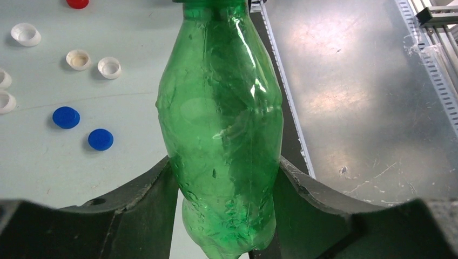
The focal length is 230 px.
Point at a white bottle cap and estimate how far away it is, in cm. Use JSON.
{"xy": [26, 35], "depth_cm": 34.1}
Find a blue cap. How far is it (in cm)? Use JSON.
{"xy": [66, 116], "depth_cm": 31.9}
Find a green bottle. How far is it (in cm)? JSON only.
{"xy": [218, 104], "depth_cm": 8.8}
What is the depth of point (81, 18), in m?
0.372
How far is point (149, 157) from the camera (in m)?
0.337
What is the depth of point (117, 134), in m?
0.335
